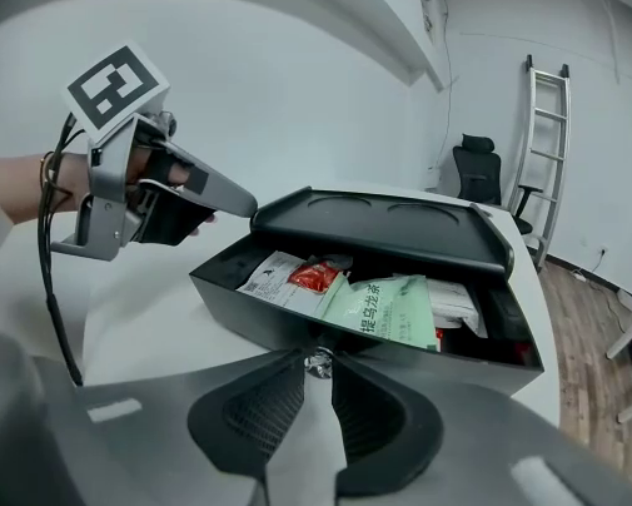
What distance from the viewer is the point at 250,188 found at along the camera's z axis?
1.551ft

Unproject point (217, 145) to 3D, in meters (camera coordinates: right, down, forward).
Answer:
(-0.224, -0.242, 0.371)

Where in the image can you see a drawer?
(466,362)

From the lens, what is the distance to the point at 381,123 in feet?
2.90

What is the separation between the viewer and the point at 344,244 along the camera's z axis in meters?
0.15

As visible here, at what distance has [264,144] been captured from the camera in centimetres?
46.0

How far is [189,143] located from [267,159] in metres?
0.21

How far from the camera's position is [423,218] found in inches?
6.62

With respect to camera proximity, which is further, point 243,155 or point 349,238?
point 243,155

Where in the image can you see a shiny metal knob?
[318,367]

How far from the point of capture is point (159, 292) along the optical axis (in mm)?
222

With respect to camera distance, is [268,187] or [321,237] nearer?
[321,237]

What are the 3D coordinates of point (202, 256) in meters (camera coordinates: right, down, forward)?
(-0.196, 0.005, 0.299)

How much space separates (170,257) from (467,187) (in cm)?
187.2

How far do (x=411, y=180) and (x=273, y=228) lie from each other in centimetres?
152.5

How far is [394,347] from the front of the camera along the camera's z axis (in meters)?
0.10

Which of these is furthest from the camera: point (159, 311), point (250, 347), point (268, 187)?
point (268, 187)

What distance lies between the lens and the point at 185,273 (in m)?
0.26

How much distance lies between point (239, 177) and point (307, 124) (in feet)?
0.95

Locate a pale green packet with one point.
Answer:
[384,309]
